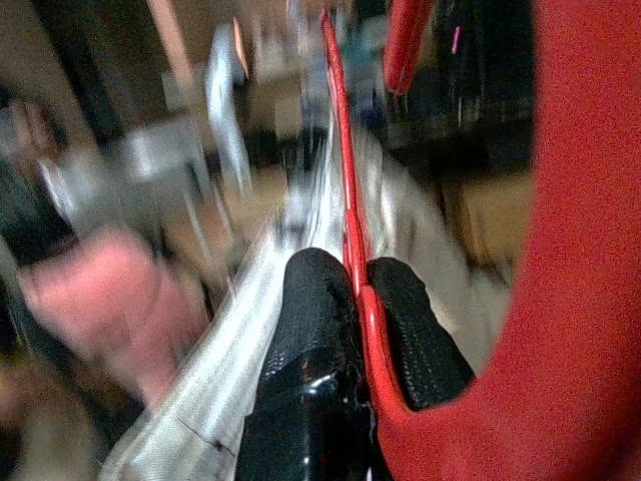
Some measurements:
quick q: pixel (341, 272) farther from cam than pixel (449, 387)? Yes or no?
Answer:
yes
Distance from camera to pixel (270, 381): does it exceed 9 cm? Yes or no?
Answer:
no
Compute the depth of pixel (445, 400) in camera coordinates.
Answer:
6 cm
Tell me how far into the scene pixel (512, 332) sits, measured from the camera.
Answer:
5 cm
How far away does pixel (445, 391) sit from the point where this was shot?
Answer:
6 cm
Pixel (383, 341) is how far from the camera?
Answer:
7 cm
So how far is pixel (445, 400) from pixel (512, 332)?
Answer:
2 cm
